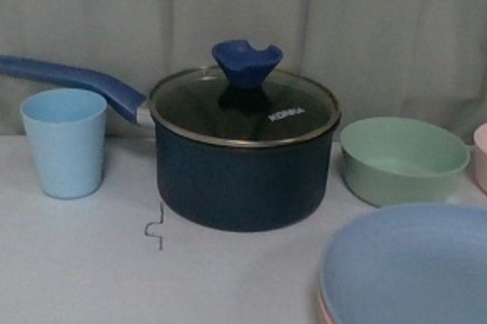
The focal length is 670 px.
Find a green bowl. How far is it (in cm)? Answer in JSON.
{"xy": [377, 172], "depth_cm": 59.0}
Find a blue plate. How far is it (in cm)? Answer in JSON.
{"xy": [444, 294], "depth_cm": 49.1}
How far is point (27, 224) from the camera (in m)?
0.581
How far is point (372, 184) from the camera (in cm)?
60.1
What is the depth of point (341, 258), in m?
0.482
